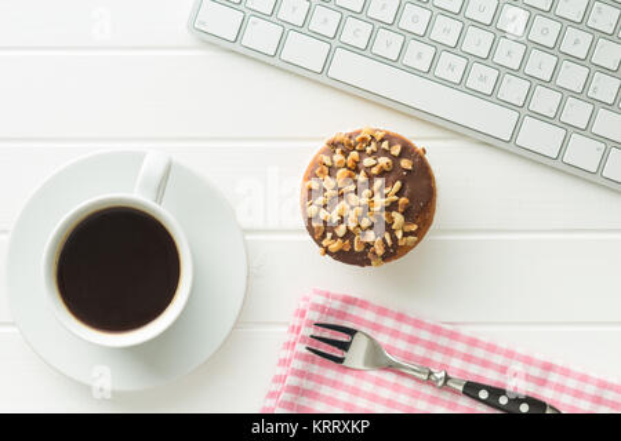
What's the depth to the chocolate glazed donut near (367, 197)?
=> I'd say 67.8cm.
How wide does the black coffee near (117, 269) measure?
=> Something like 7.1cm.
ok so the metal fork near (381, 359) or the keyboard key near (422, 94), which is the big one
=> That would be the metal fork.
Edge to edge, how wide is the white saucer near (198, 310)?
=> Approximately 13.7cm.
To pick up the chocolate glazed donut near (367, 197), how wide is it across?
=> Around 7.5cm across.
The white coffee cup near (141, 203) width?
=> The white coffee cup near (141, 203): about 7.9cm.
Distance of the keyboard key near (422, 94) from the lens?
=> The depth is 70.4cm.
